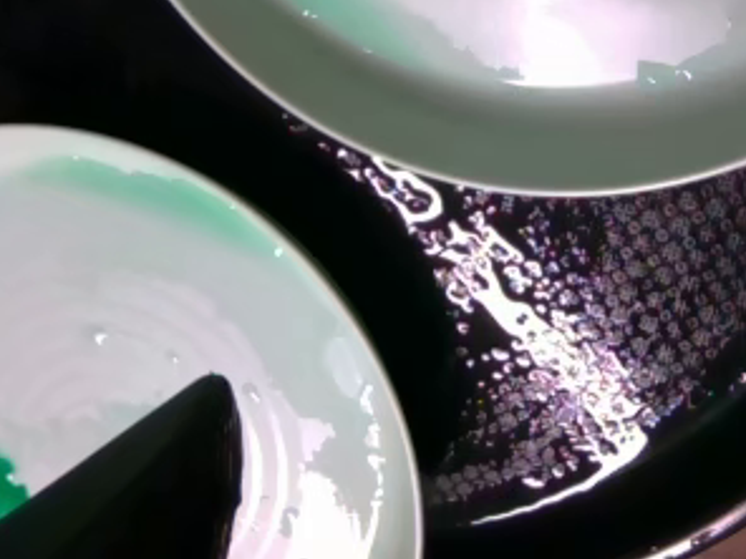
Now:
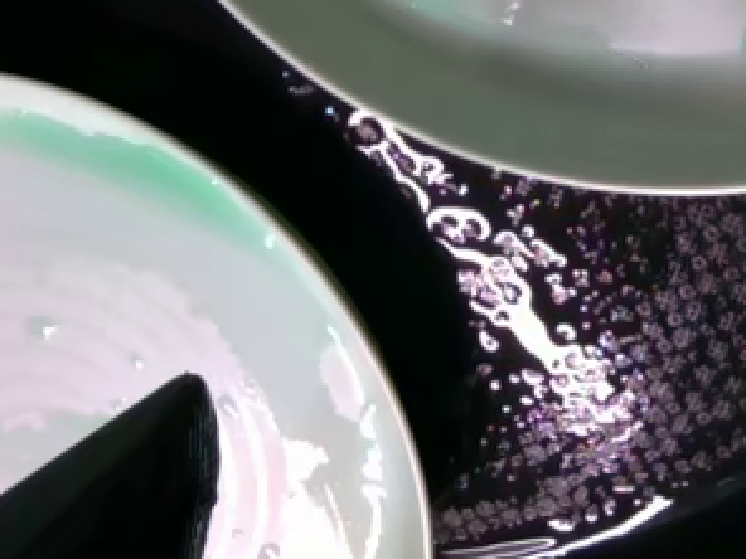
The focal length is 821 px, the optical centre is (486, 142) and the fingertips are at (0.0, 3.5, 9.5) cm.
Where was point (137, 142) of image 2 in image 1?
[168, 177]
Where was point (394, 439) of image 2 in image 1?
[388, 414]
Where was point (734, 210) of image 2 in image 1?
[650, 207]
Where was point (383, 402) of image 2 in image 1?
[377, 383]
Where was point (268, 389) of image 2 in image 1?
[282, 376]
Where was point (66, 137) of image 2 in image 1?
[111, 176]
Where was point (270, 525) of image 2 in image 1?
[290, 491]
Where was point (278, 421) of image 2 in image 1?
[292, 403]
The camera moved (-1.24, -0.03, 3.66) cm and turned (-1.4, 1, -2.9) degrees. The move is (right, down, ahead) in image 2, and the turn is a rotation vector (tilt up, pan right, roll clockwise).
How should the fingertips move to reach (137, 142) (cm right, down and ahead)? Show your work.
Match in image 1: (168, 177)
Lens distortion: small
Without the rotation = (168, 177) rotated by (1.4, -1, 2.9) degrees = (151, 141)
Parallax in x = 151 − 137 = 14 px
Pixels from centre = 151 − 486 = -335 px
Depth = (focal length × move right − pixels from centre × move ahead) / parallax = (821 × (-1.24) − (-335) × 3.66) / 14 = (-1018.04 − (-1226.1)) / 14 = 208.06 / 14 = 14.9 cm
Right of the camera = (x − centre x) × depth / focal length = (137 − 486) × 14.9 / 821 = -6.3 cm
Down from the camera = (y − centre y) × depth / focal length = (142 − 142) × 14.9 / 821 = 0.0 cm
From the fingertips = (right, down, depth) − fingertips = (-6.3, 0.0, 14.9) − (0.0, 3.5, 9.5) = (-6.3, -3.5, 5.4) cm
Between the fingers? no
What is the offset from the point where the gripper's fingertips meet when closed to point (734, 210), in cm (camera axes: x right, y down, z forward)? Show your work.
Match in image 1: (650, 207)
Lens distortion: small
Without the rotation = (650, 207) rotated by (1.4, -1, 2.9) degrees = (632, 194)
Parallax in x = 632 − 734 = -102 px
Pixels from centre = 632 − 486 = 146 px
Depth = (focal length × move right − pixels from centre × move ahead) / parallax = (821 × (-1.24) − 146 × 3.66) / (-102) = (-1018.04 − 534.36) / (-102) = -1552.4 / (-102) = 15.2 cm
Right of the camera = (x − centre x) × depth / focal length = (734 − 486) × 15.2 / 821 = 4.6 cm
Down from the camera = (y − centre y) × depth / focal length = (210 − 142) × 15.2 / 821 = 1.3 cm
From the fingertips = (right, down, depth) − fingertips = (4.6, 1.3, 15.2) − (0.0, 3.5, 9.5) = (4.6, -2.2, 5.7) cm
Between the fingers? no
